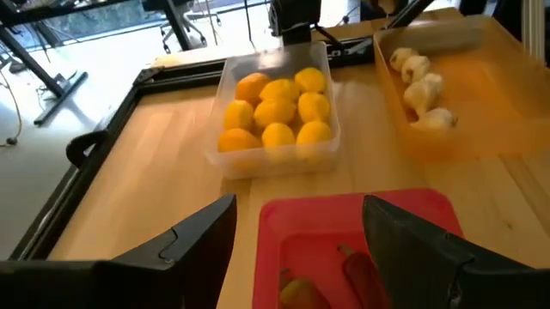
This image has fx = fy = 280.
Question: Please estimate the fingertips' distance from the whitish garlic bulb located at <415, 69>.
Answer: 16.8 in.

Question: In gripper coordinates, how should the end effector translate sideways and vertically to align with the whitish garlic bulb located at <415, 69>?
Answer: 8.3 in right, 1.5 in up.

